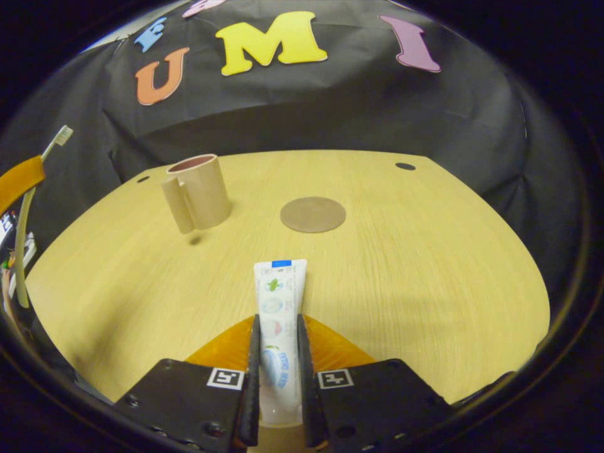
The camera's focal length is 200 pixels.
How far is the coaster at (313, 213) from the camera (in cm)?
27.8
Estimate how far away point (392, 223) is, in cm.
24.5
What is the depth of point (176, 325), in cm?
15.7
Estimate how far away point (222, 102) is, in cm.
53.2
